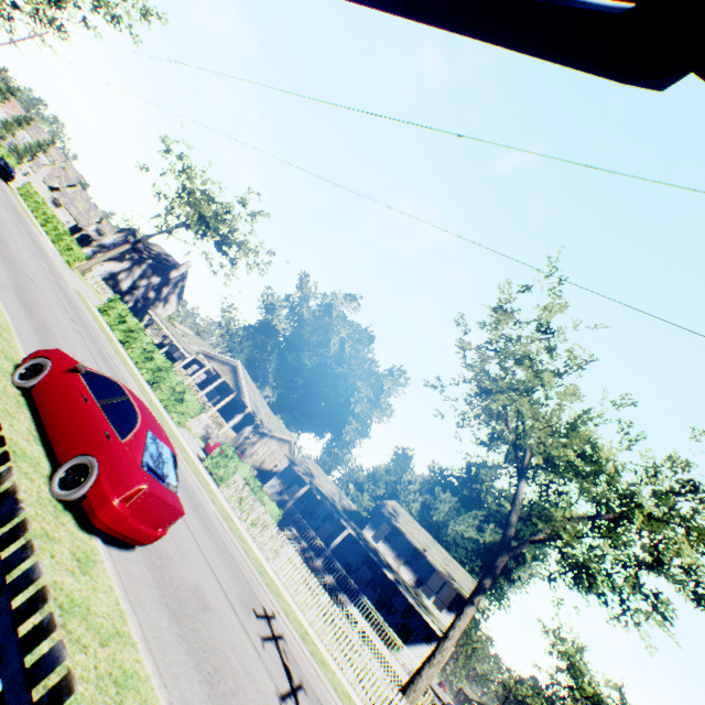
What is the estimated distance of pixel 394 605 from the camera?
29.0 m

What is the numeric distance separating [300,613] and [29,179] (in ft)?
316

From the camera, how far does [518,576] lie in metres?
43.4

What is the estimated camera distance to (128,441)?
617 cm

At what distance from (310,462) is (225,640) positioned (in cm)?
3419

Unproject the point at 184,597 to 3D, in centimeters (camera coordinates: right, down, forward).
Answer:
(-339, 494, 711)

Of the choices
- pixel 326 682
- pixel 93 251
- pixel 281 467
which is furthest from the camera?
pixel 93 251

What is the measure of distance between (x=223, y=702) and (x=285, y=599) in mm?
9095

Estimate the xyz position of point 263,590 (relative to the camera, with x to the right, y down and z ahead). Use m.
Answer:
(-3.16, 8.49, 12.55)

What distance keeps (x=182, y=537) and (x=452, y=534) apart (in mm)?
39793

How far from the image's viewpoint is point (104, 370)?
15.3 metres

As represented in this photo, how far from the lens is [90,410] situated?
21.2 feet

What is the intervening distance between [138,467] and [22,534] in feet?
11.6

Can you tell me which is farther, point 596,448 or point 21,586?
point 596,448

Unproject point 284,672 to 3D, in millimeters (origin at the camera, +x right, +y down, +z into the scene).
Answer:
(-1698, 8021, 8836)

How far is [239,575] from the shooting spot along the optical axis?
37.1 ft

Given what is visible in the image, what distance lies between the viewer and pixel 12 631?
2.17 m

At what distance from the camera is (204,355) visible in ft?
124

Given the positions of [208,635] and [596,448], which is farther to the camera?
[596,448]

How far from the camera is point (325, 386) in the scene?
7319cm

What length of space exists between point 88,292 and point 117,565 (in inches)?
1392

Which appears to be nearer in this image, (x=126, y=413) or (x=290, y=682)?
(x=126, y=413)

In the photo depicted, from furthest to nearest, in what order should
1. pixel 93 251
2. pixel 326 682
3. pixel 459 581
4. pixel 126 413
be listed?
pixel 93 251, pixel 459 581, pixel 326 682, pixel 126 413
